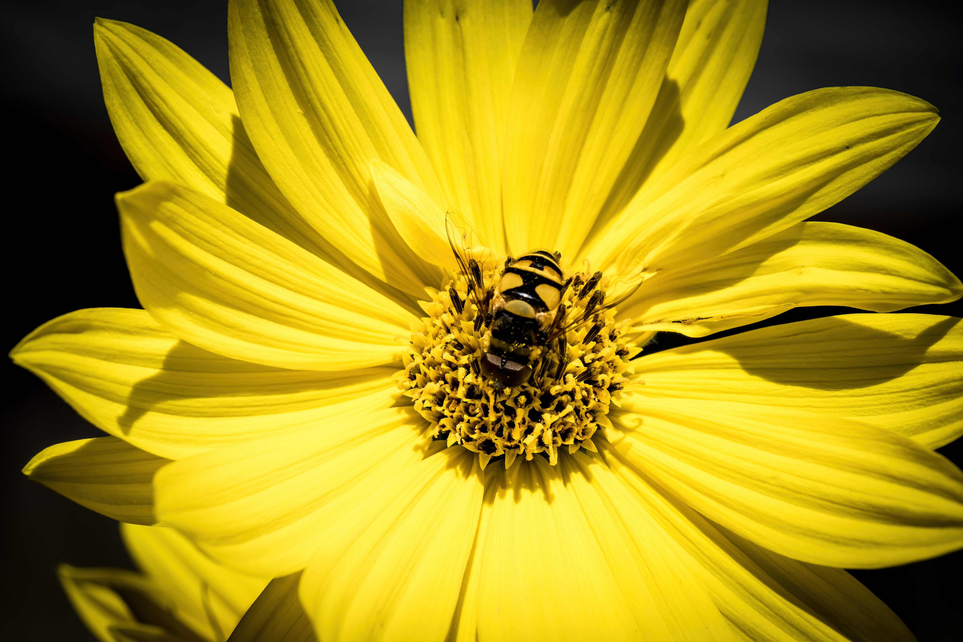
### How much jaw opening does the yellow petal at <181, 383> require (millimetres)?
9

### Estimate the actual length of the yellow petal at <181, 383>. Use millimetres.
30

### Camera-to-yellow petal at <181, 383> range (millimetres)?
51

